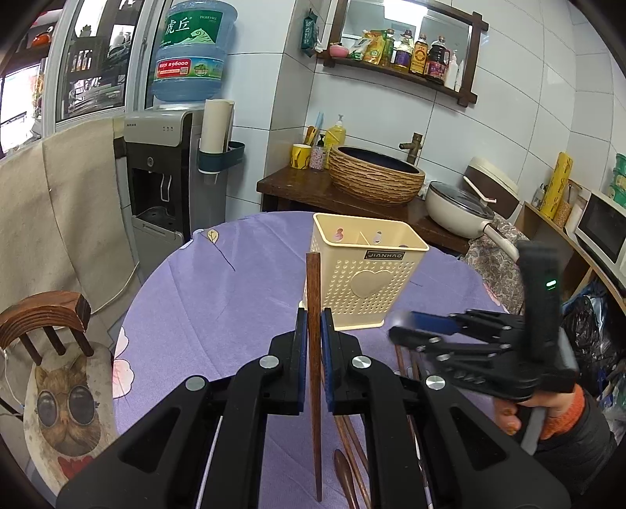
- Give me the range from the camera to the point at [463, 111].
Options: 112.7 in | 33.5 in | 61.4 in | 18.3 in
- 33.5 in
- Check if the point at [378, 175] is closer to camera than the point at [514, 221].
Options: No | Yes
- Yes
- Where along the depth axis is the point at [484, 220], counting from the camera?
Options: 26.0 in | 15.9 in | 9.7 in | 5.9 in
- 26.0 in
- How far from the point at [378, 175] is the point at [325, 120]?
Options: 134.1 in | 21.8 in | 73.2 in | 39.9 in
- 21.8 in
